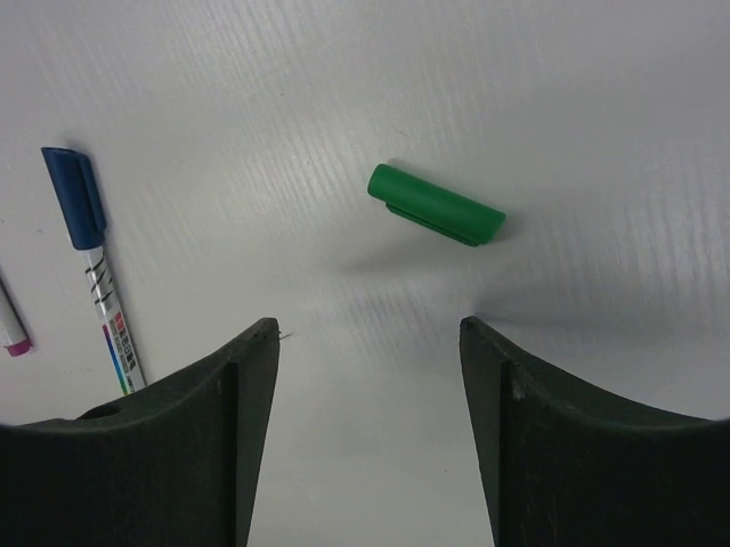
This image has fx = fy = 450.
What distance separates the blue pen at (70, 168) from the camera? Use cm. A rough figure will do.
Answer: 17 cm
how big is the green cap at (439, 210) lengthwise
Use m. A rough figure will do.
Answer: 0.04 m
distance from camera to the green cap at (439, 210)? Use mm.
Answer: 135 mm
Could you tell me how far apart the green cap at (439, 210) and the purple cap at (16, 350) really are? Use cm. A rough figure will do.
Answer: 24 cm
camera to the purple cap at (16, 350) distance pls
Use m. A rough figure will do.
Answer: 0.23 m
